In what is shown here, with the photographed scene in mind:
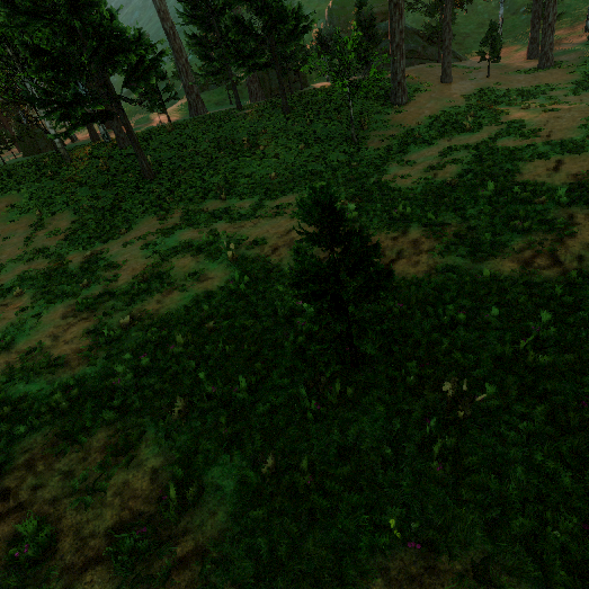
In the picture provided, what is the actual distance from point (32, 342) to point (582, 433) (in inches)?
511

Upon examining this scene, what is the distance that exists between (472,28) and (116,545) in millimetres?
56218

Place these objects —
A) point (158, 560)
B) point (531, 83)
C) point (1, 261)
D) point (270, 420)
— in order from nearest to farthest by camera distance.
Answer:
point (158, 560) → point (270, 420) → point (1, 261) → point (531, 83)

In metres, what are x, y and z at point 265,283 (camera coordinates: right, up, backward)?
(-0.83, 0.34, -10.49)

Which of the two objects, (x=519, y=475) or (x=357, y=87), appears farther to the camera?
(x=357, y=87)

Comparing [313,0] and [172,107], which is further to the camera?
[313,0]

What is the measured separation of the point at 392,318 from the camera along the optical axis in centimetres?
798

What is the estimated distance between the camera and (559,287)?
7157 mm

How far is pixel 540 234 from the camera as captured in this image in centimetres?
936

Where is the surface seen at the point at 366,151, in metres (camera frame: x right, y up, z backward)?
(4.07, 8.03, -19.84)

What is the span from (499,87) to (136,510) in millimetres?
31693

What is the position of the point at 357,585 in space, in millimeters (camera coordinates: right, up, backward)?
(729, -3304, -4164)

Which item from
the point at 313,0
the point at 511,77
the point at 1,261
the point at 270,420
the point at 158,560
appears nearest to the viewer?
the point at 158,560

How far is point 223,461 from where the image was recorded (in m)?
6.03

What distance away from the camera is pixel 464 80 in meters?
27.3

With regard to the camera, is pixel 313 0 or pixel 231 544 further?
pixel 313 0

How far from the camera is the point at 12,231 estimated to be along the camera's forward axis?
20.5 metres

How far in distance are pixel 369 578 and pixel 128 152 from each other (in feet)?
92.1

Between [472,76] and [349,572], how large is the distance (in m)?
34.8

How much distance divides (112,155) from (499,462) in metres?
28.2

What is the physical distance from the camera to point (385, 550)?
14.3 feet

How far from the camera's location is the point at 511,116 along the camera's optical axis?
19072mm

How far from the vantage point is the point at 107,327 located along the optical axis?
1057cm
